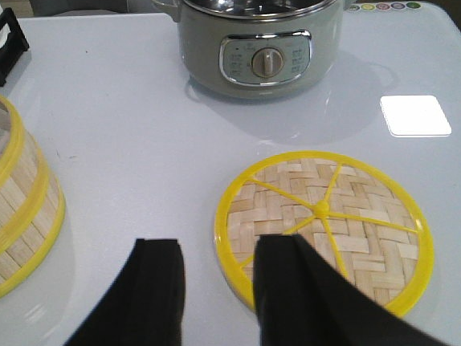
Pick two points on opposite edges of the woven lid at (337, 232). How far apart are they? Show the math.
Actual size ≈ 22.1 cm
Edge pixels: (215, 226), (432, 237)
Size in the image = √((432 - 215)² + (237 - 226)²) = 217 px
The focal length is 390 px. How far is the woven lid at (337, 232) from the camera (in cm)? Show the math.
Distance from the camera = focal length × actual size / size in the image = 390 × 22.1 / 217 = 39.7 cm
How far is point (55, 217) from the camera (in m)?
0.445
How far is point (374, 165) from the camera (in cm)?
49.6
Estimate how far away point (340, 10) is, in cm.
52.8
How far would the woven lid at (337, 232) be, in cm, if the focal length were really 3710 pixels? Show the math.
Distance from the camera = focal length × actual size / size in the image = 3710 × 22.1 / 217 = 377.8 cm
